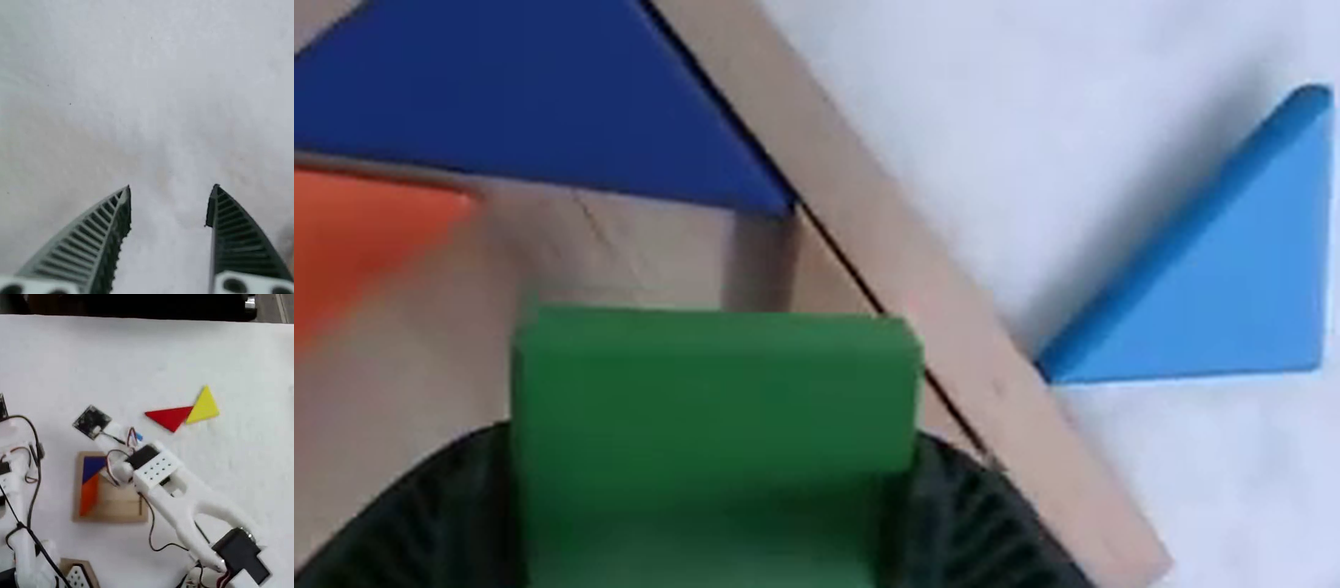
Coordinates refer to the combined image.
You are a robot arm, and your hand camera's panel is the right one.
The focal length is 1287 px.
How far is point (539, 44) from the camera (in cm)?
14.7
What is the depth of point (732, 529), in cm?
11.9
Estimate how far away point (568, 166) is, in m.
0.149
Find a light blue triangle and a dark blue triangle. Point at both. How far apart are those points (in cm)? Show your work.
Light blue triangle: at (1216, 262), depth: about 15.7 cm
Dark blue triangle: at (511, 67), depth: about 14.7 cm
Difference across the image: about 8.7 cm
Depth difference = 15.7 - 14.7 = 1.0 cm
Straight-line distance = sqrt(difference across the image^2 + depth difference^2) = sqrt(8.7^2 + 1.0^2) = 8.8 cm
